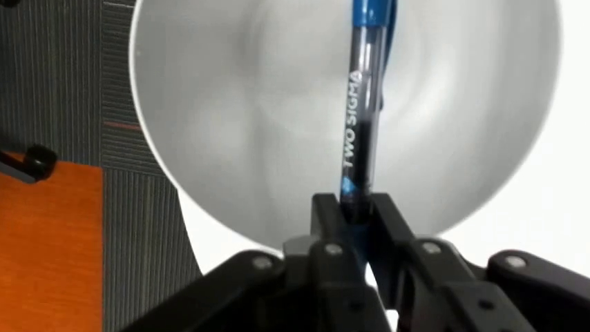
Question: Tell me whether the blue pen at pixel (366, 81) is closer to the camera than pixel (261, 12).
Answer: Yes

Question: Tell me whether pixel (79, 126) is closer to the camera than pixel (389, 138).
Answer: No

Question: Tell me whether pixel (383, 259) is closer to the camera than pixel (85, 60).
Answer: Yes

